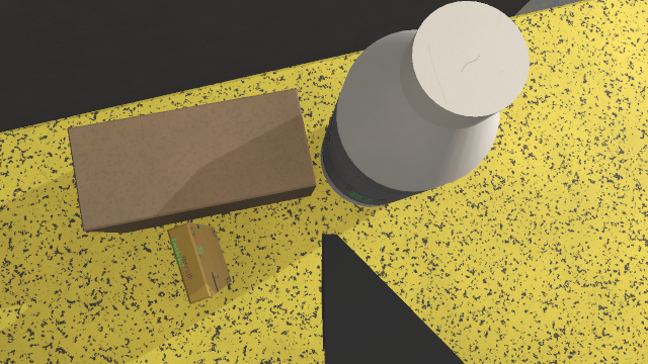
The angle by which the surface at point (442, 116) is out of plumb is 0°.
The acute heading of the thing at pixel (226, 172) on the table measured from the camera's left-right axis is 12°.
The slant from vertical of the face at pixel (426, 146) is 27°.
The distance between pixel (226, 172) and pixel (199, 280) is 0.047 m.
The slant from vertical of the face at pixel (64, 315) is 90°.
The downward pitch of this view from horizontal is 82°.
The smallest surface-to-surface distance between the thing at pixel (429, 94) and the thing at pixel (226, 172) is 0.009 m.
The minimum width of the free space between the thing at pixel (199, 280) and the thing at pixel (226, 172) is 0.006 m.
